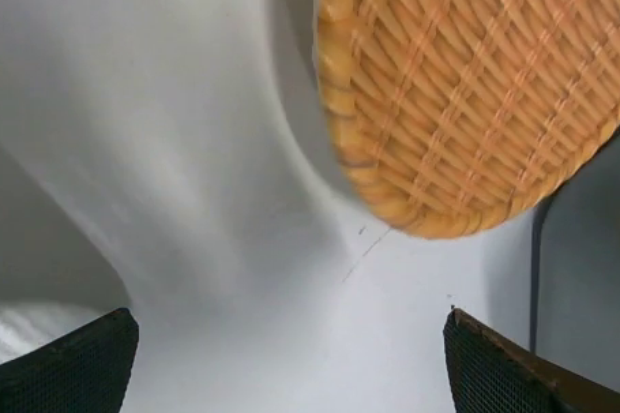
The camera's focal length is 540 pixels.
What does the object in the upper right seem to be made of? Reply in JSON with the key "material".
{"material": "wicker or rattan"}
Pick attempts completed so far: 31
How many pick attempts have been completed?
31 pick attempts
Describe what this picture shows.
A tan woven object with a rounded edge sits at the upper right over a pale, shaded surface, with two dark textured gripper fingers at the bottom corners.
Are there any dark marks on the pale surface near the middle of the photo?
Yes, there are a few small dark marks on it.
Along the tool's pointing axis, how far past the tip is the point at x=499, y=60? Report lengths in metres. Number only.
0.071
